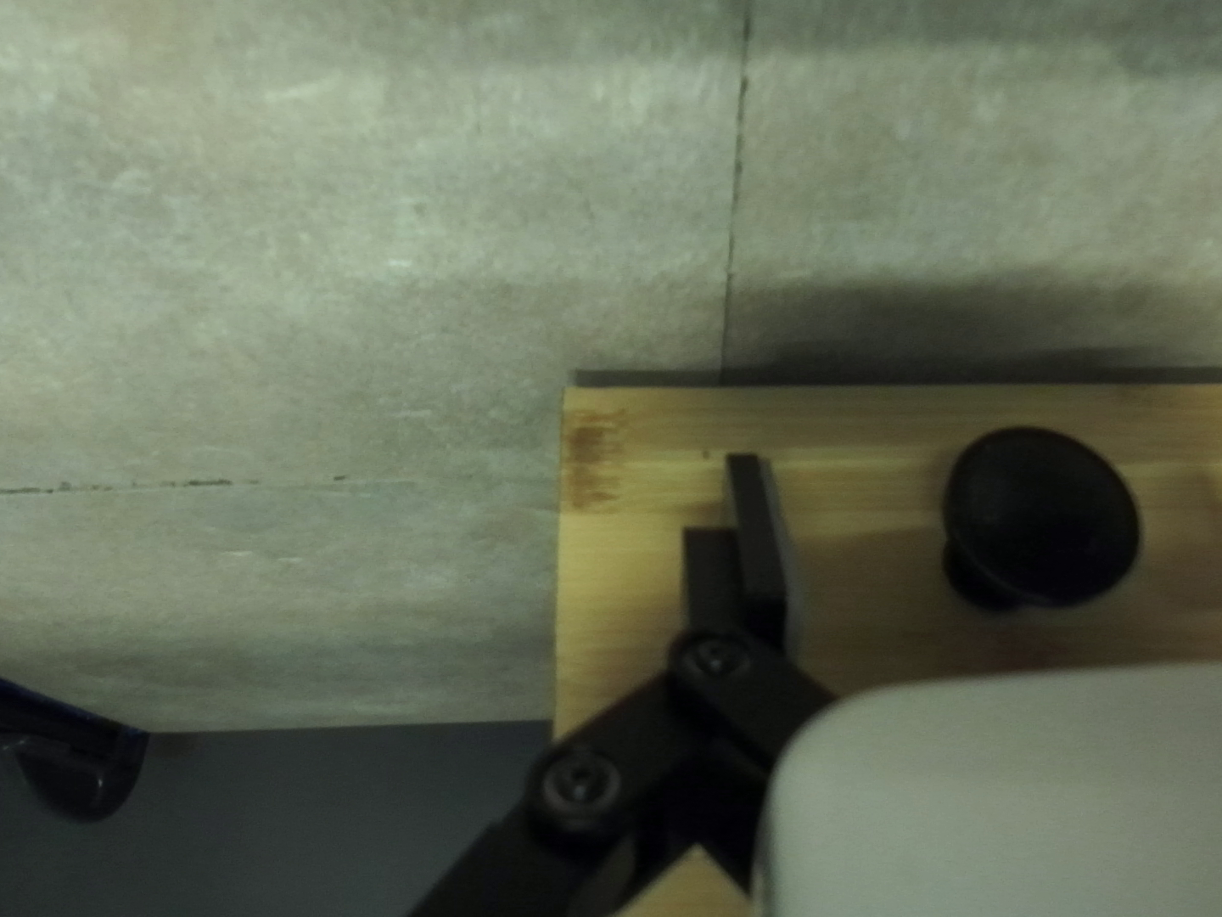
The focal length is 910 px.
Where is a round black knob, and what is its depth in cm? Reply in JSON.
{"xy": [1042, 523], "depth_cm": 15.7}
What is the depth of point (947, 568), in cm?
16.2
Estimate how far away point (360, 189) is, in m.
0.14
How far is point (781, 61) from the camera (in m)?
0.12
